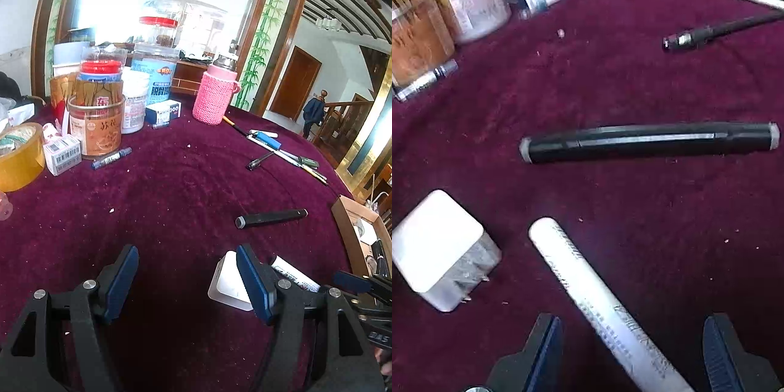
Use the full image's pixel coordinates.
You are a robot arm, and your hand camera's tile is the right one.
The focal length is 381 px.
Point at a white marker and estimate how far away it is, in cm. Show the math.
Location: (625, 336)
Endpoints: (623, 369), (654, 344)
Size in the image = sqrt((654 - 623)^2 + (369 - 344)^2) = 40 px
True size: about 1.4 cm
Depth = focal length * true size / size in the image = 381 * 1.4 / 40 = 13.3 cm
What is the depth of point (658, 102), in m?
0.234
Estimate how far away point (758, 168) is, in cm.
19.1
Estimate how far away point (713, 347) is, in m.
0.105
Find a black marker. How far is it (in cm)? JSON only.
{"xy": [650, 142], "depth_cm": 19.9}
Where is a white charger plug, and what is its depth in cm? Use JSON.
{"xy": [439, 255], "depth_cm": 15.9}
